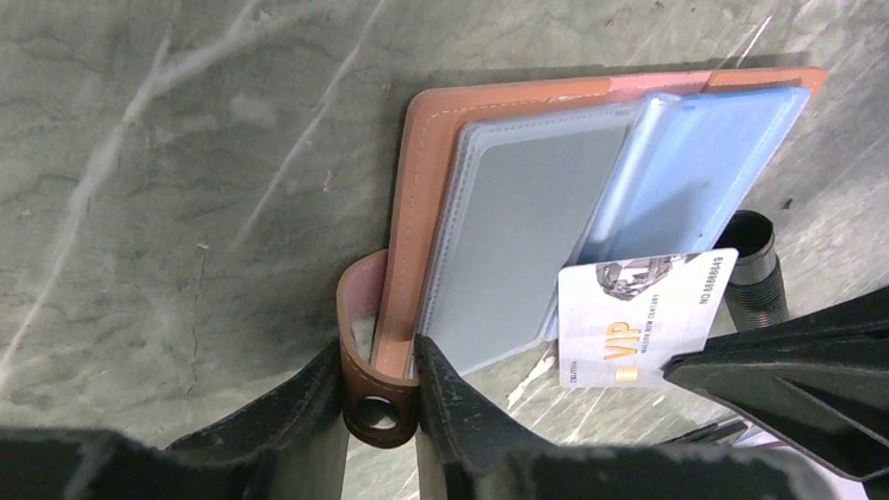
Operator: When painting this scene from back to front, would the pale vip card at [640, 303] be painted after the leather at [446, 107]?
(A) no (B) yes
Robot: A
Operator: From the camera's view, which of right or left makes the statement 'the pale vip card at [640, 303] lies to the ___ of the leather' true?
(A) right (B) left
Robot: A
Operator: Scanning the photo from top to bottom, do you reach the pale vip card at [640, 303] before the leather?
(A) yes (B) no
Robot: B
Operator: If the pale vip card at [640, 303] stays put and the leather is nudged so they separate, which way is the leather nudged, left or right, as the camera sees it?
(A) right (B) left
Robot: B
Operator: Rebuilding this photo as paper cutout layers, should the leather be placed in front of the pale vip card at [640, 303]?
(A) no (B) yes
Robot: B
